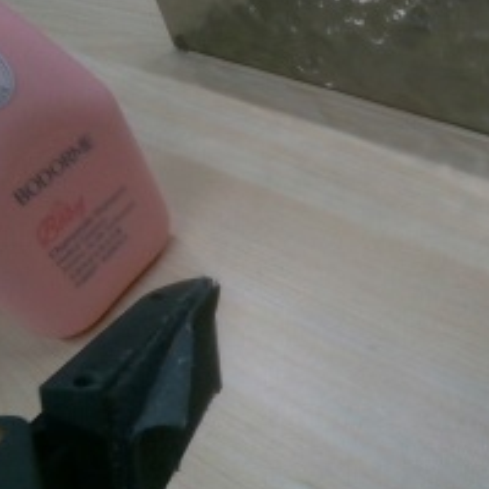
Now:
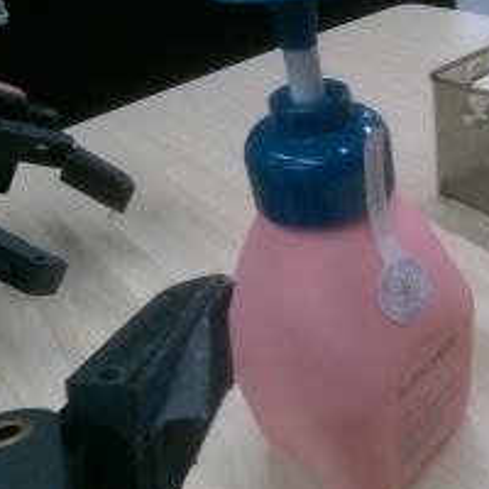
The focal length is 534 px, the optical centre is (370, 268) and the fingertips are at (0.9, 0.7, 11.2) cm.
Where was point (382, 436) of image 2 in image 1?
[17, 245]
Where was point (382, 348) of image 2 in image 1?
out of view
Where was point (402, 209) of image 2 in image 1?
out of view
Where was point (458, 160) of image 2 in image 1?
[183, 7]
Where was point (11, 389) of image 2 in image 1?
out of view
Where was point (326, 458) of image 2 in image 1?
out of view
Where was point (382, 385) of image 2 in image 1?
out of view
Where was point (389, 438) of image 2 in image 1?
[33, 248]
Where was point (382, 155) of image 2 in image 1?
out of view
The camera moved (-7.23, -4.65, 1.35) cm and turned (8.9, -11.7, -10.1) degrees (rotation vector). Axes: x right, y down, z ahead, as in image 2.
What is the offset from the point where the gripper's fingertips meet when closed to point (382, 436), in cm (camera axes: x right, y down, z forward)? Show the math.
Same point in image 1: (17, 245)
Lens distortion: small
With the camera's turn undone = (17, 245) rotated by (-8.9, 11.7, 10.1) degrees = (158, 280)
Disparity in x = 158 − 382 = -224 px
Pixels from centre = 158 − 370 = -212 px
Depth = (focal length × move right − pixels from centre × move ahead) / disparity = (534 × (-7.23) − (-212) × 1.35) / (-224) = (-3860.82 − (-286.2)) / (-224) = -3574.62 / (-224) = 16.0 cm
Right of the camera = (x − centre x) × depth / focal length = (382 − 370) × 16.0 / 534 = 0.4 cm
Down from the camera = (y − centre y) × depth / focal length = (436 − 268) × 16.0 / 534 = 5.0 cm
Offset = (right, down, depth) − fingertips = (0.4, 5.0, 16.0) − (0.9, 0.7, 11.2) = (-0.5, 4.3, 4.8) cm
Is that point where the fingertips would close? no
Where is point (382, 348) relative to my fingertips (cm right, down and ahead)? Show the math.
Same point in image 1: out of view, so can't triangulate
Depth by eye ≈ 14.4 cm
Right of the camera = (x − centre x) × depth / focal length = (382 − 370) × 14.4 / 534 = 0.3 cm
Down from the camera = (y − centre y) × depth / focal length = (348 − 268) × 14.4 / 534 = 2.2 cm
Offset = (right, down, depth) − fingertips = (0.3, 2.2, 14.4) − (0.9, 0.7, 11.2) = (-0.6, 1.5, 3.2) cm
Is that point where the fingertips would close? no
